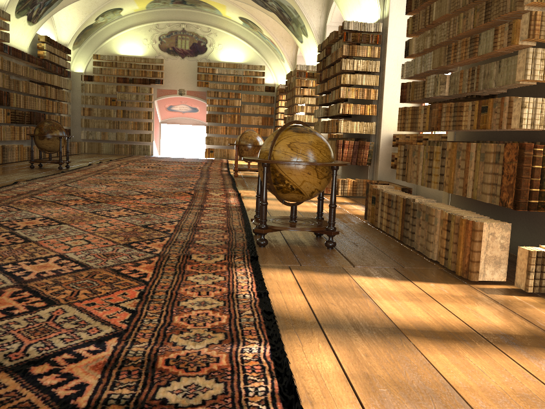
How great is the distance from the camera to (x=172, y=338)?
11.1 feet

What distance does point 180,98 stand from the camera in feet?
98.2

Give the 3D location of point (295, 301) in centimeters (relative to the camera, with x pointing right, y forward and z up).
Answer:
(18, 434, -74)

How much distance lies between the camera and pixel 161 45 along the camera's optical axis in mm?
29327

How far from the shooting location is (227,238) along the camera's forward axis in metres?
6.73

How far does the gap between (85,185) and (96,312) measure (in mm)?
8878

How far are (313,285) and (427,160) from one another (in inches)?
124

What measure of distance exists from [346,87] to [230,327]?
9757mm

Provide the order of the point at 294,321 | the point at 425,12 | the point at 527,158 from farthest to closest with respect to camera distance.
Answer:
the point at 425,12 > the point at 527,158 > the point at 294,321

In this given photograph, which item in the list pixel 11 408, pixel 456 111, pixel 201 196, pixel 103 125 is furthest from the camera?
pixel 103 125

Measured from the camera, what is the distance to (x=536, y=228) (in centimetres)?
621

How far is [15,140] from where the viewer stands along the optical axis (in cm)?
2016

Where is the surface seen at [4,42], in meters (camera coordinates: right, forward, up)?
(-8.84, 19.28, 5.35)

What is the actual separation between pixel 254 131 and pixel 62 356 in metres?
15.0

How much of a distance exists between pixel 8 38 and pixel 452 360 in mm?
19673

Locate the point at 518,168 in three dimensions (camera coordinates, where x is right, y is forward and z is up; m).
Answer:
(2.15, 4.93, 0.31)

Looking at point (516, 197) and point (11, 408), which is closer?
point (11, 408)

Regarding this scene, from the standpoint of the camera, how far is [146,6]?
92.9 feet

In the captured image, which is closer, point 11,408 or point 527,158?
point 11,408

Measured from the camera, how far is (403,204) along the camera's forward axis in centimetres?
699

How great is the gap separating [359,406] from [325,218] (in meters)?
6.45

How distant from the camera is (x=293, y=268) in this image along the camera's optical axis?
5.47 meters
